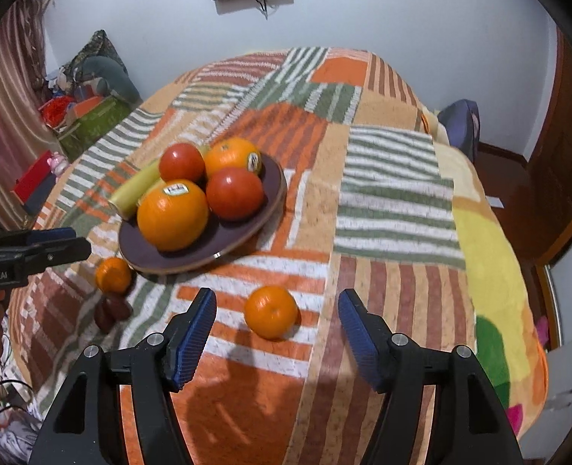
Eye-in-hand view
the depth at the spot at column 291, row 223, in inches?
It's roughly 8 inches from the lens.

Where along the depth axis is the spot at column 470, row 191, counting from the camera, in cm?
Close to 24 centimeters.

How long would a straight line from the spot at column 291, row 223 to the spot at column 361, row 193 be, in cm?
Close to 7 centimeters.

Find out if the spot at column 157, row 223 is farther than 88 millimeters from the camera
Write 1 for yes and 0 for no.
1

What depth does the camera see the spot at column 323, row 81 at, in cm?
41 centimeters, roughly.

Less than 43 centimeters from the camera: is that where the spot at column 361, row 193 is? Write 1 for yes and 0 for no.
1

